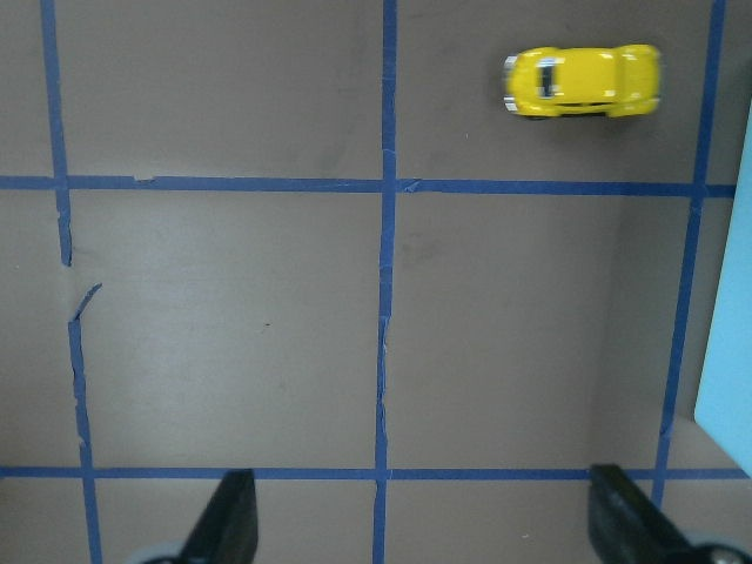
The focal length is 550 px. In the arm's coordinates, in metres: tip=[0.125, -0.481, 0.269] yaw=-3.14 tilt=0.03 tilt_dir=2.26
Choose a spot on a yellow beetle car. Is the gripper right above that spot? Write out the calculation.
Yellow beetle car: at (552, 82)
Going straight down, the gripper lands at: (388, 309)
Gap right in the image ≈ 0.113 m
Gap up in the image ≈ 0.162 m
Image right, in the arm's axes = (cos(yaw), sin(yaw)) = (cos(-3.14), sin(-3.14)) = (-1.000, -0.002)
Image up, in the arm's axes = (-sin(yaw), cos(yaw)) = (0.002, -1.000)
Move = gap right × image right + gap up × image up = 0.113 × (-1.000, -0.002) + 0.162 × (0.002, -1.000) = (-0.113, -0.162) m
New position = tip + move = (0.125, -0.481) + (-0.113, -0.162) = (0.012, -0.643) m
Length of the move = √((-0.113)² + (-0.162)²) = 0.198 m
Lined up (within 0.02 m)? 0.198 ≥ 0.02, so no
